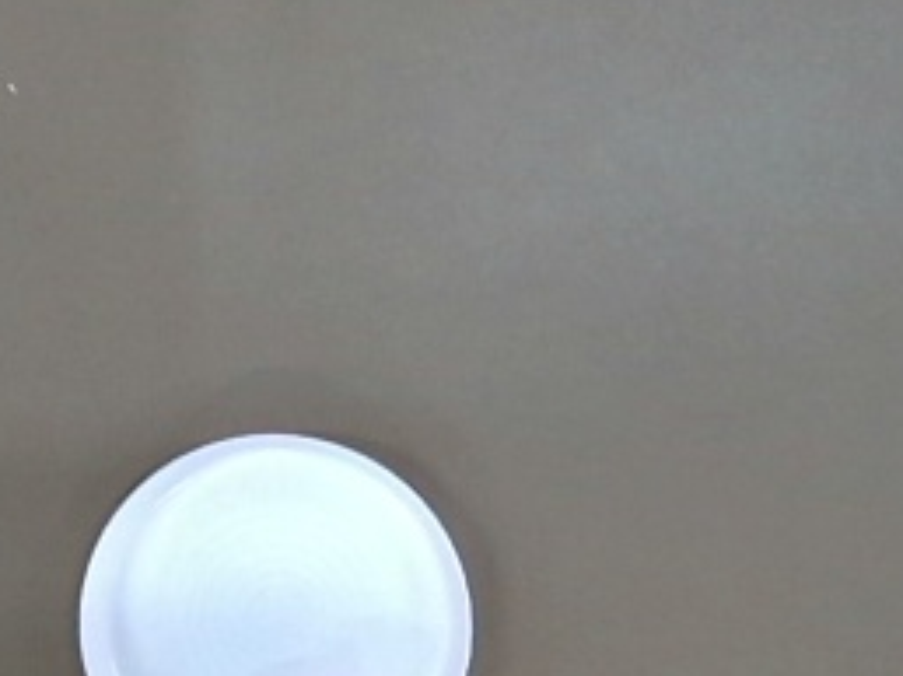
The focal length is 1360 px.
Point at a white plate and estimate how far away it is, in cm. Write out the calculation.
Position in the image: (267, 576)
Edges: (82, 626), (470, 626)
Size in the image = 470 - 82 = 388 px
Physical size: about 18.2 cm
Depth = focal length * physical size / size in the image = 1360 * 18.2 / 388 = 63.8 cm
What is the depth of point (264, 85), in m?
0.626
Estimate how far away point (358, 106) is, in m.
0.626
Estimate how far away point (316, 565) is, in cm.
64.0
